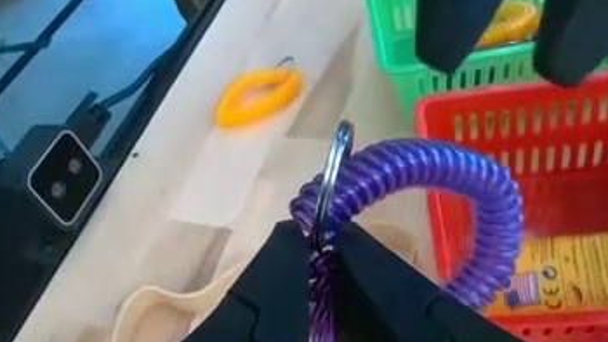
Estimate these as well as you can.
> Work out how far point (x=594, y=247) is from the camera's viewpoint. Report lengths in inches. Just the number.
8.8
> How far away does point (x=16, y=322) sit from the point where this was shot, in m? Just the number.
0.295
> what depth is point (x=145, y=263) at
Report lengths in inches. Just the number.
12.0
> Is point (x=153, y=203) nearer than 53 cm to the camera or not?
Yes.
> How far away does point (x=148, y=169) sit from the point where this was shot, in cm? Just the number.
35.1
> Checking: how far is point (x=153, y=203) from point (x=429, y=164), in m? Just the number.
0.247
